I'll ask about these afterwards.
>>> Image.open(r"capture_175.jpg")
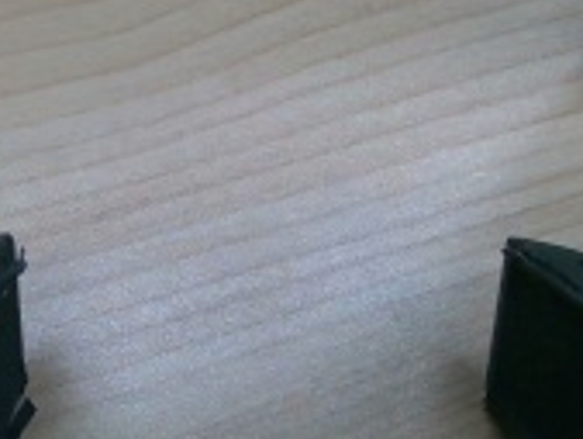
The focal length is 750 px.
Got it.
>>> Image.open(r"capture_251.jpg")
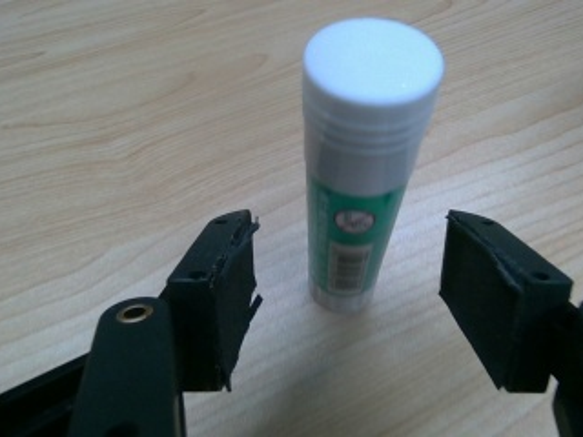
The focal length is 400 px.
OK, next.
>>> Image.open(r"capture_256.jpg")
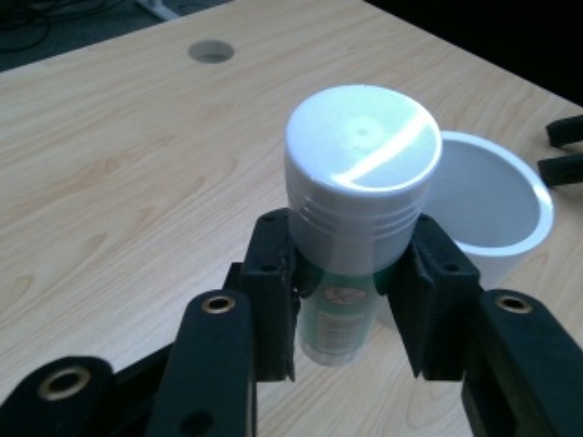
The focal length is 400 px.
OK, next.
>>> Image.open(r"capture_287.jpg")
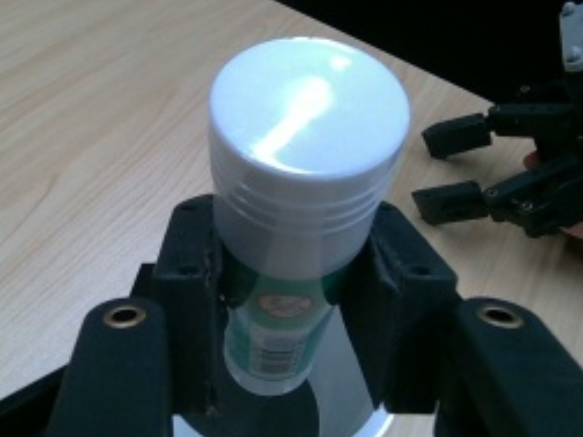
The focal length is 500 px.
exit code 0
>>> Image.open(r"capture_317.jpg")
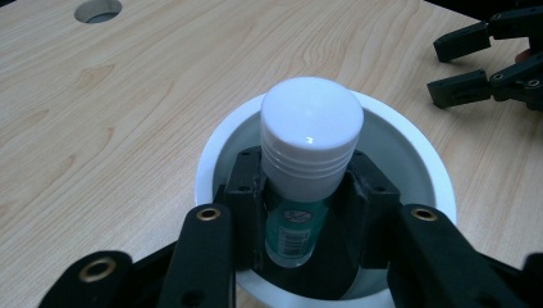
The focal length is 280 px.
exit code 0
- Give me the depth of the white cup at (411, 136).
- 10.5 centimeters
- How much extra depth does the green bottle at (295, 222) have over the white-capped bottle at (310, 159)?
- 2.6 centimeters
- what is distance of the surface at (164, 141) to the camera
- 21.4 centimeters
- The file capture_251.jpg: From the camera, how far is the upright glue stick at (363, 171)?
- 7.9 centimeters
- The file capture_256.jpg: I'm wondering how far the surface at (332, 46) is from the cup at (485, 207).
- 30.9 centimeters
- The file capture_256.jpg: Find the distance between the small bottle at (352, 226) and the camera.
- 7.0 centimeters
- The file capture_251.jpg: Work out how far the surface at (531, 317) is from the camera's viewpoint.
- 6.7 centimeters
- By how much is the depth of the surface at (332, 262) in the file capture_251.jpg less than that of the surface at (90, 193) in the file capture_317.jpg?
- 7.6 centimeters
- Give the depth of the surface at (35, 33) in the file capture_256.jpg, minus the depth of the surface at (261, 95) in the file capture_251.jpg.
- 141.4 centimeters
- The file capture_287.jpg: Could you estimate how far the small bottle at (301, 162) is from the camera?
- 6.6 centimeters
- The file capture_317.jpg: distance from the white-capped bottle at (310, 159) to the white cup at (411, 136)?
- 5.7 centimeters
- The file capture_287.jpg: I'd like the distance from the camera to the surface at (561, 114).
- 30.7 centimeters
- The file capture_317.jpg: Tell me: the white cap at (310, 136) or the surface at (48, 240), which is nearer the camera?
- the white cap at (310, 136)
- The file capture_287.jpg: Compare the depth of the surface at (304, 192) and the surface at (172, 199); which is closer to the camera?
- the surface at (304, 192)
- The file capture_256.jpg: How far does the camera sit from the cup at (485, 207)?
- 23.4 centimeters
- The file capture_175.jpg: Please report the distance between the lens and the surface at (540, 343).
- 8.6 centimeters
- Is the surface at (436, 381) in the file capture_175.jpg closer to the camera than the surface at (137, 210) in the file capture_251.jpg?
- yes
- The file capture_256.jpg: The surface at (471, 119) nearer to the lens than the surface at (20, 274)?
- no
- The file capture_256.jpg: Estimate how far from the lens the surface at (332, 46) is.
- 46.4 centimeters
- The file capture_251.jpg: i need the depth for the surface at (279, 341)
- 14.0 centimeters
